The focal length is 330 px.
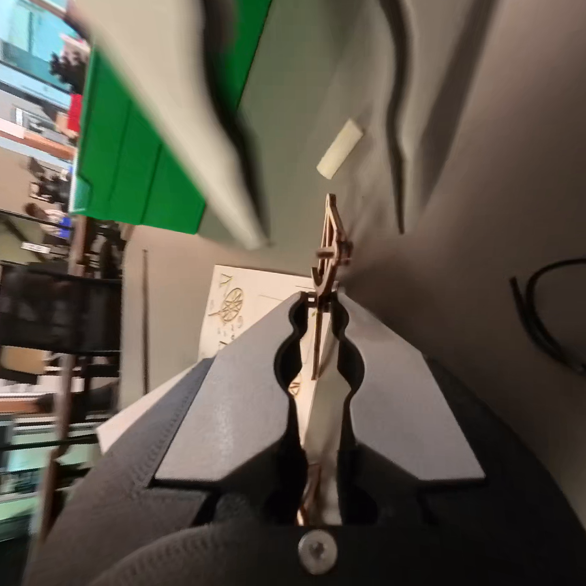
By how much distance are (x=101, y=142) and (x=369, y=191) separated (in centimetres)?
22.4

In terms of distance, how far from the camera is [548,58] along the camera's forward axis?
101mm

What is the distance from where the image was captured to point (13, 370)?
6.968 feet

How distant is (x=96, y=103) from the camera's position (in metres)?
0.265

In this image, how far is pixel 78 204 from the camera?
0.307 m

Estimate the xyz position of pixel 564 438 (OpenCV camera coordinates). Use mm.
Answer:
(71, 38, 75)

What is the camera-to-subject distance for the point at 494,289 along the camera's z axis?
98 mm

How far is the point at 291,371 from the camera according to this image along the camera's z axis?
101 millimetres

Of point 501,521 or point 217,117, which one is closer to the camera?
point 501,521

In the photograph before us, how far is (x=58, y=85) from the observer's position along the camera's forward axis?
5458mm

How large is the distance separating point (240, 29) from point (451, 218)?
0.847 feet

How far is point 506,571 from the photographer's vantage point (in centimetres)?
4.1

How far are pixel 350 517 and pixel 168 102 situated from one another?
14.8cm

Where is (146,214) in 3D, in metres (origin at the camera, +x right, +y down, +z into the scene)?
(-0.127, -0.066, 0.318)

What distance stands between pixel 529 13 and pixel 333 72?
107 mm

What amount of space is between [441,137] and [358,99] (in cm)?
12.0

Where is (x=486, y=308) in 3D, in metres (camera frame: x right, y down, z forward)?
(0.063, 0.006, 0.099)

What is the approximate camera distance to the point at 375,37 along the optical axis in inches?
6.74

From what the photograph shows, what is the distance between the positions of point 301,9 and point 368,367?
257 mm
